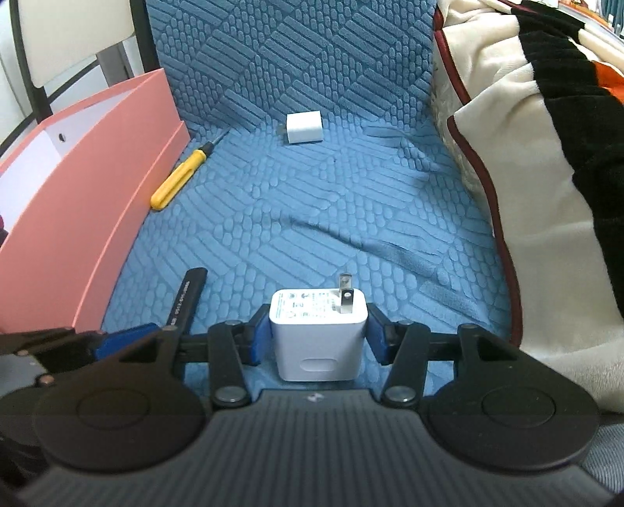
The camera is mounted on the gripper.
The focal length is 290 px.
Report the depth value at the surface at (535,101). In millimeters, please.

146

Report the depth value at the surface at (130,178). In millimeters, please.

259

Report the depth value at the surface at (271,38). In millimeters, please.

271

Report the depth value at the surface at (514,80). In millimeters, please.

160

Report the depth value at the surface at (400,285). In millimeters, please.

218

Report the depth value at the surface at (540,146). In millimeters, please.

142

